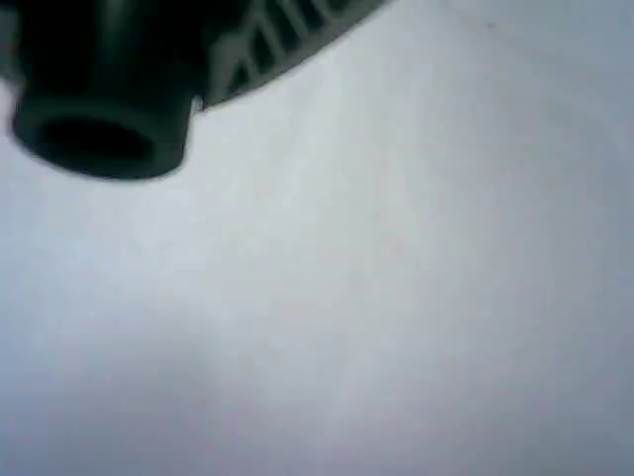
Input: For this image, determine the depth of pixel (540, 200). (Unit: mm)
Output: 176 mm
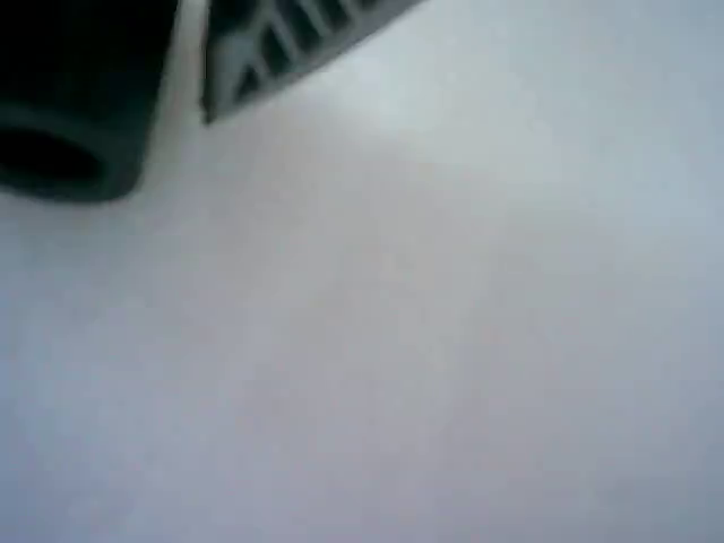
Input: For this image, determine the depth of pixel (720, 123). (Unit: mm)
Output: 126 mm
